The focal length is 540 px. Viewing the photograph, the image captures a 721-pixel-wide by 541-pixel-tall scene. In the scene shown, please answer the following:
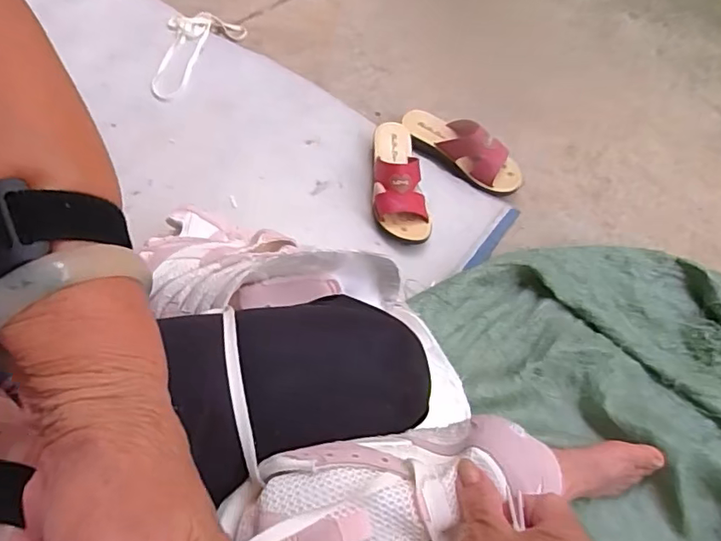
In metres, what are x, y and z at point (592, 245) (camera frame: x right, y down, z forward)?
(0.372, -0.040, 0.895)

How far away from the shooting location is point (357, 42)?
3.537 ft

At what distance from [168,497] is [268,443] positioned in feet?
0.65

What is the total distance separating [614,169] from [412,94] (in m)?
0.39

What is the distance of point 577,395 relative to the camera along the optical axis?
0.78 m

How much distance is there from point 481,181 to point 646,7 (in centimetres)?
68.1

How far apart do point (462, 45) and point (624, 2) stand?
42.3 cm

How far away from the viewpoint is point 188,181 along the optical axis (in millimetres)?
881

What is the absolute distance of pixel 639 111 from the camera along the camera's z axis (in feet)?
3.55

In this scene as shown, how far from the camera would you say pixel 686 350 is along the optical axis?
82.9 centimetres

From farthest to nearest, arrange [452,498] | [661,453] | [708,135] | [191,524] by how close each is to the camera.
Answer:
[708,135] → [661,453] → [452,498] → [191,524]

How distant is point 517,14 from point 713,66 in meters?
0.42

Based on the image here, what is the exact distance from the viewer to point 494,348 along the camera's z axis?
0.81 meters

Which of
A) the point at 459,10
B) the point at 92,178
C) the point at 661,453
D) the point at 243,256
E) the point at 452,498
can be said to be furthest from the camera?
the point at 459,10

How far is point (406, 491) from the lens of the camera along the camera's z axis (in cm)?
33.1

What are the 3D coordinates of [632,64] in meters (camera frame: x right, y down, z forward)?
(0.563, -0.428, 1.154)

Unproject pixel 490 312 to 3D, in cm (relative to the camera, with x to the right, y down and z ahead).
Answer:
(19.3, 6.2, 82.5)

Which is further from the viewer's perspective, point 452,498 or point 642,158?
point 642,158

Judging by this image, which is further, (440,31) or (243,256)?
(440,31)

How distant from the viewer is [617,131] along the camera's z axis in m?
1.04

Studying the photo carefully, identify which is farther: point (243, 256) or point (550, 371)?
point (550, 371)

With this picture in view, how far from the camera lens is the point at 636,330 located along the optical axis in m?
0.83

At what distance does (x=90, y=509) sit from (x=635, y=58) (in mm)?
1317
